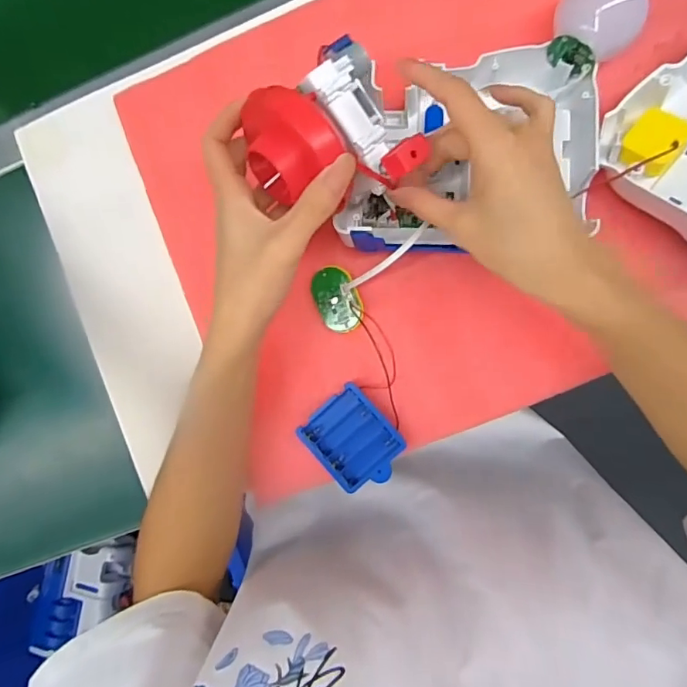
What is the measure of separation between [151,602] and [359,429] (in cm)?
19.5

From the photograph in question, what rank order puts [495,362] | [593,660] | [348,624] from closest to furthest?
1. [593,660]
2. [348,624]
3. [495,362]

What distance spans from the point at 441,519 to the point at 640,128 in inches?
12.74

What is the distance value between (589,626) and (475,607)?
0.191ft

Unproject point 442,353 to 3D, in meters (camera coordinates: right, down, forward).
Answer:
(0.083, 0.008, 0.414)

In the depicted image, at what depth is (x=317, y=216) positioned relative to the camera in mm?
297

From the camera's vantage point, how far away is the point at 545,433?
49.7cm

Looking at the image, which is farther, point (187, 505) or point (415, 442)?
point (415, 442)

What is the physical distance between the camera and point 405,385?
0.414 metres

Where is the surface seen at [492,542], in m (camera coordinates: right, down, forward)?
(0.100, 0.133, 0.337)

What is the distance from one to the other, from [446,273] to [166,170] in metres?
0.260

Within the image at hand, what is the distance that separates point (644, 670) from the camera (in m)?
0.242

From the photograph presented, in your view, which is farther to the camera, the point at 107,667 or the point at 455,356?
the point at 455,356

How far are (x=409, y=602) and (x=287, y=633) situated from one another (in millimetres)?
76

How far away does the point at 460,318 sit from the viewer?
410 millimetres

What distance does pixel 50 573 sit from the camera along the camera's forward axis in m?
0.829

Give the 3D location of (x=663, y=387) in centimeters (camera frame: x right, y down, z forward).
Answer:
(20.1, 2.8, 31.0)

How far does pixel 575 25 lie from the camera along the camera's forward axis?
13.33 inches

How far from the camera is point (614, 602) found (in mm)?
283

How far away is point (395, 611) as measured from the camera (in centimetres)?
29.8

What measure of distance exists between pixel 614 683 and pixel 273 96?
1.170 ft

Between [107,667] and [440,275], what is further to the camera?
[440,275]

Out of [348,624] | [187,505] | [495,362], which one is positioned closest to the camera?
[348,624]
